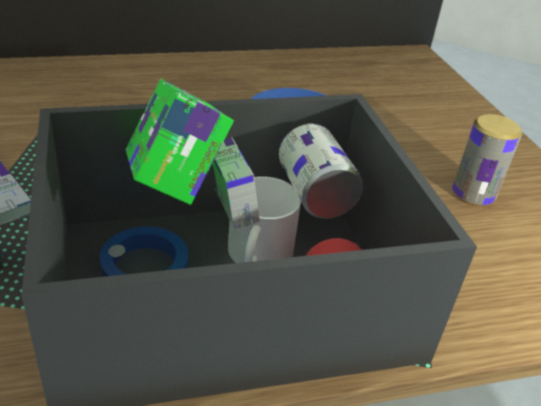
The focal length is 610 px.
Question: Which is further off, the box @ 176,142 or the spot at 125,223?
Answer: The spot at 125,223

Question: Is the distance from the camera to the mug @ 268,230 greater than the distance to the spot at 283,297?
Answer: Yes

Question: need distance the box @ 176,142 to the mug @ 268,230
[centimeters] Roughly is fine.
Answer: 18 cm

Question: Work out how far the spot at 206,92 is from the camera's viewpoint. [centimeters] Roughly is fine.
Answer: 112 cm

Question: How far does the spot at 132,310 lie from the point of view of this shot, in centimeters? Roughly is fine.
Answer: 51 cm

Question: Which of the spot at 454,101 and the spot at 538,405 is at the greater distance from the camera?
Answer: The spot at 538,405

